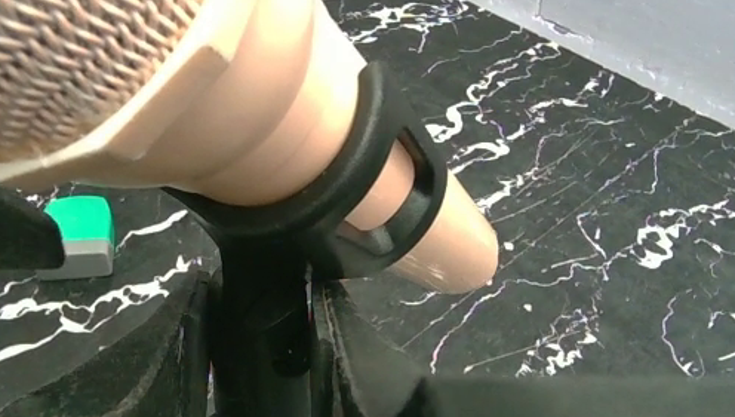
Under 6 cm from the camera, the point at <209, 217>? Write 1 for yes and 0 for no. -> 0
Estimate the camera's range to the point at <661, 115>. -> approximately 55.7 cm
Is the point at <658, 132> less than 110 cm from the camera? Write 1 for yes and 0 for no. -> 1
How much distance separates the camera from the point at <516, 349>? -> approximately 36.7 cm
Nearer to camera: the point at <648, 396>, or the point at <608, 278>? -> the point at <648, 396>
